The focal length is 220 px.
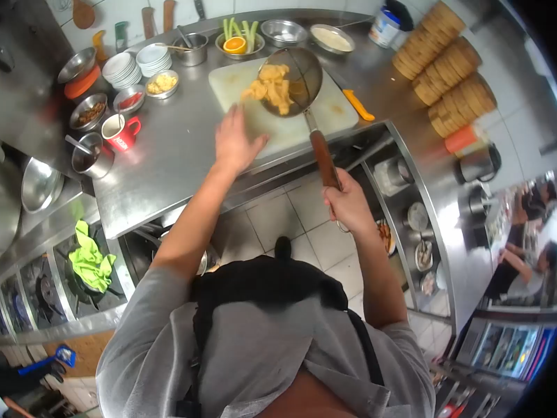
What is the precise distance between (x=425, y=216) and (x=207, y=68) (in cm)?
118.8

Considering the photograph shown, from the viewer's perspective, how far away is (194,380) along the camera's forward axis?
5.26 inches

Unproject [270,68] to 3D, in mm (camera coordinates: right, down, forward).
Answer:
(-11, -369, 479)

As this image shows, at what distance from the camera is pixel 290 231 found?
1395mm

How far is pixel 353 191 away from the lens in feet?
1.225

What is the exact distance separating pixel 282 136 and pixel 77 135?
0.602m

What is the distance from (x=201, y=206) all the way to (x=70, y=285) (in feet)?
2.269

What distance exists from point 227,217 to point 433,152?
1261 millimetres

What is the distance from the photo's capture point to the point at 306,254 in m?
1.367

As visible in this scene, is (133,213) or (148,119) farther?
(148,119)

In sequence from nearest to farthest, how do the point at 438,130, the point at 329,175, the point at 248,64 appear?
the point at 329,175
the point at 248,64
the point at 438,130

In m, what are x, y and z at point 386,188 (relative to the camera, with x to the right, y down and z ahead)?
(0.537, -0.099, 0.967)

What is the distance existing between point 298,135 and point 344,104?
0.715ft

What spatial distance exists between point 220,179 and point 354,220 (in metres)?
0.257

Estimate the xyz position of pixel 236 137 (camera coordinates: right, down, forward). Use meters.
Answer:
(-0.084, -0.147, 0.421)

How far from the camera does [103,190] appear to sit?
456mm

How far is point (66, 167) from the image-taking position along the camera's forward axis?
1.157 feet

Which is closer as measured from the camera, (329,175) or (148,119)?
(329,175)

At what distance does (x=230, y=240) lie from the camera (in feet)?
4.414

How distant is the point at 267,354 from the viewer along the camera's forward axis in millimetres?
178

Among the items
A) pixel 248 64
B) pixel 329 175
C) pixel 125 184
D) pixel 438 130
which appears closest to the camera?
pixel 329 175

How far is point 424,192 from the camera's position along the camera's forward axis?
0.696m
